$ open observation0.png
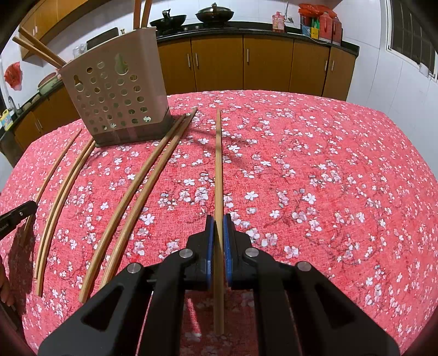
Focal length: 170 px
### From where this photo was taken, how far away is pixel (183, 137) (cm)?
approx. 20.8 cm

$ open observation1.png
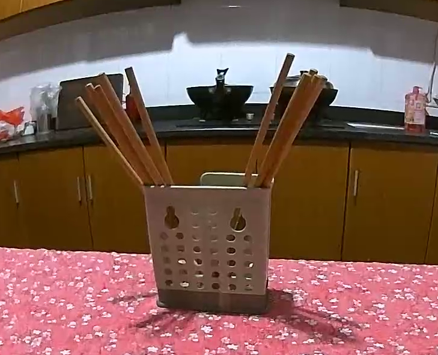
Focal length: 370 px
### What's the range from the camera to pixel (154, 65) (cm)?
approx. 205.6 cm

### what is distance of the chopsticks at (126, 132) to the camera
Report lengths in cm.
approx. 34.4 cm

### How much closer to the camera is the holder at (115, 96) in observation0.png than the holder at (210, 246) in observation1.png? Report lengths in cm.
22.7 cm

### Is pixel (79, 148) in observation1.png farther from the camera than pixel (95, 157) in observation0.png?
yes

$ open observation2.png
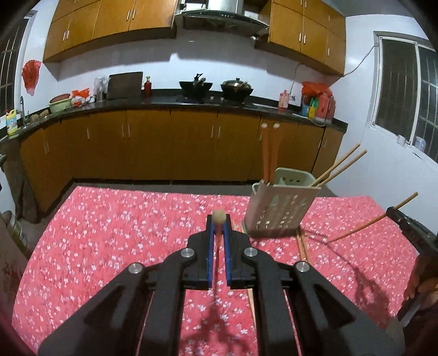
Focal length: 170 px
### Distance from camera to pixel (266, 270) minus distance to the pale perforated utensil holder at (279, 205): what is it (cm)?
approx. -24.2 cm

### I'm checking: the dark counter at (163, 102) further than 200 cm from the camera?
no

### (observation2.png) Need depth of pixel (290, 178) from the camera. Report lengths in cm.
approx. 34.1 cm

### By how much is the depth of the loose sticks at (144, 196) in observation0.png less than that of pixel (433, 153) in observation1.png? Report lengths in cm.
127.5 cm

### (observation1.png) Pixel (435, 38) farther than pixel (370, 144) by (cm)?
approx. 39.1 cm

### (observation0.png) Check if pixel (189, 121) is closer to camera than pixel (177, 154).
no

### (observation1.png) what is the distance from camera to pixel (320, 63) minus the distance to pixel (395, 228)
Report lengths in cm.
approx. 45.9 cm

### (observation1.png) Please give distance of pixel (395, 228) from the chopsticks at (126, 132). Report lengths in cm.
approx. 146.8 cm

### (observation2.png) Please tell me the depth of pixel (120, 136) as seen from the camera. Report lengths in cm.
approx. 122.9 cm

